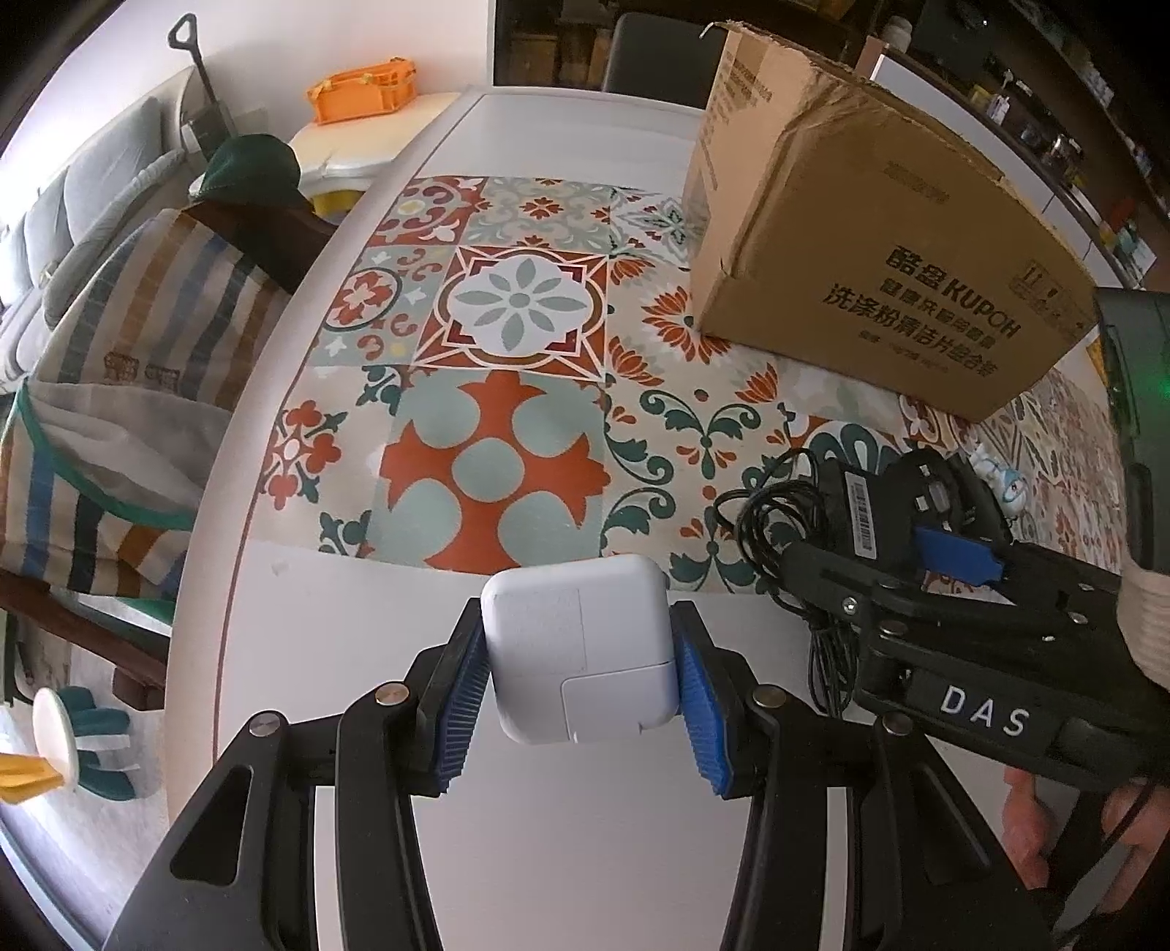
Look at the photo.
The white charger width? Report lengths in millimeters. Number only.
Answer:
43
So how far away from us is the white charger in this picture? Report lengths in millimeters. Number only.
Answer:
98
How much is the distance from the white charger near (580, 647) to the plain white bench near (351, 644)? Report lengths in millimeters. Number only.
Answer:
100
